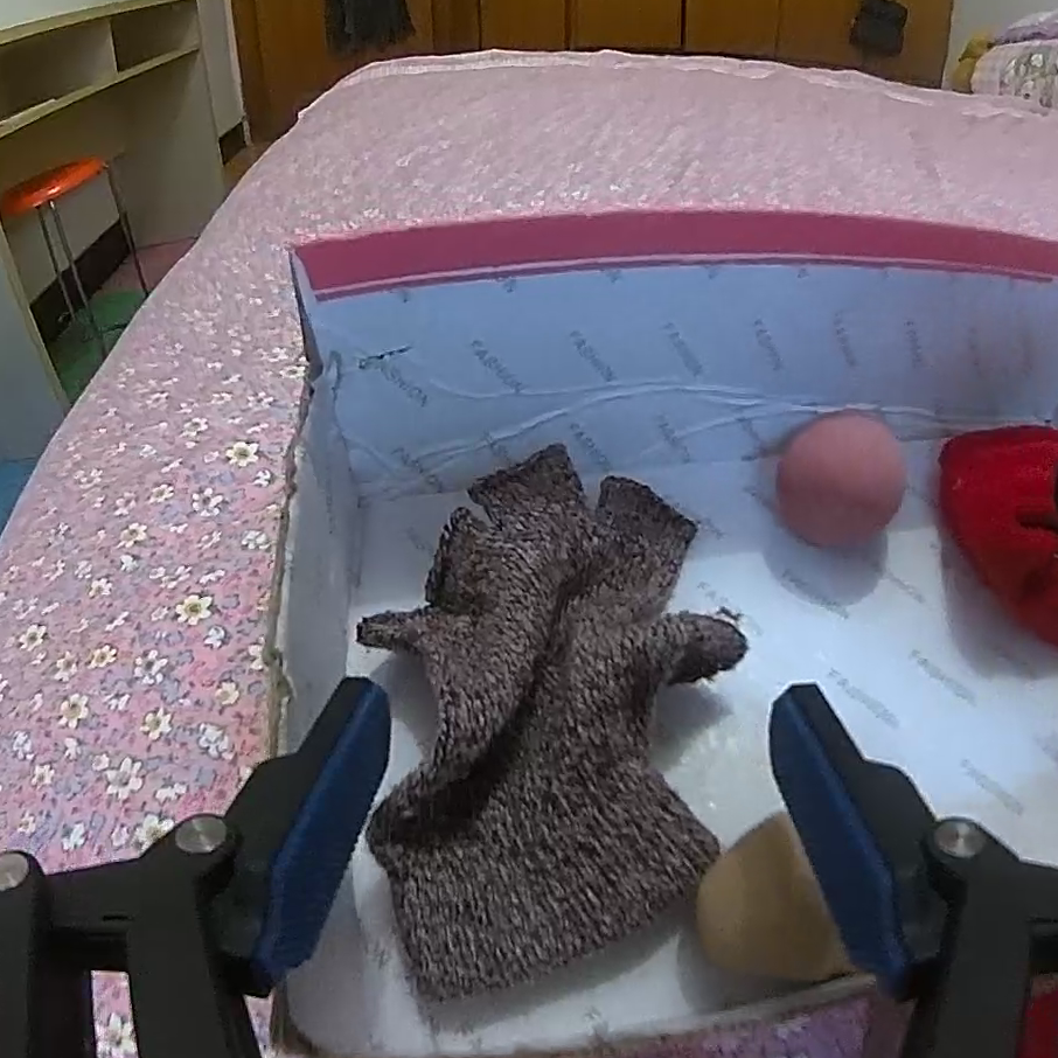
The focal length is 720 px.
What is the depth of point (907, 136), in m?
0.70
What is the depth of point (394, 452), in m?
0.21
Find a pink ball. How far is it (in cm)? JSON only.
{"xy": [841, 465], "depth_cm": 19.1}
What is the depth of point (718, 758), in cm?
16.2
